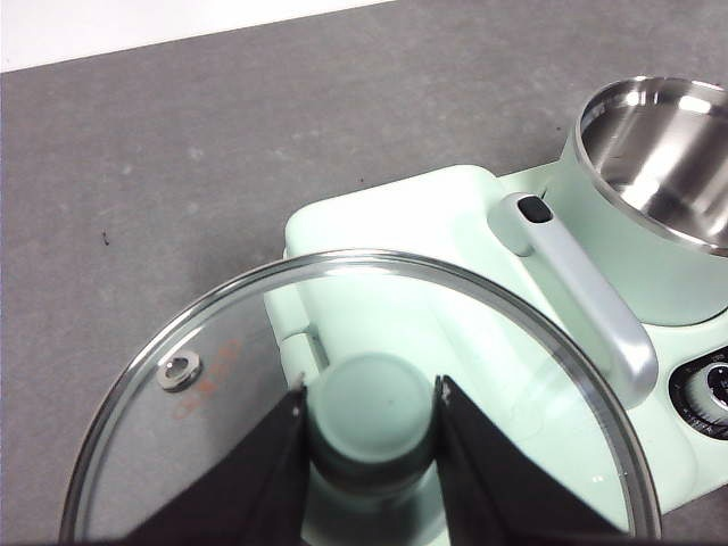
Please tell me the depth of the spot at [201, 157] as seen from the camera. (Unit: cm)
50.9 centimeters
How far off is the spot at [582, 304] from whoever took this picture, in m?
0.282 meters
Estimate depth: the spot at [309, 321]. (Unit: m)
0.185 meters
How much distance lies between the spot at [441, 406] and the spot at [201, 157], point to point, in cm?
46.7 centimeters
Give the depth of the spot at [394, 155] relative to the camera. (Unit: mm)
521 millimeters
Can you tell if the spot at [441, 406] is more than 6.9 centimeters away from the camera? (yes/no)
yes
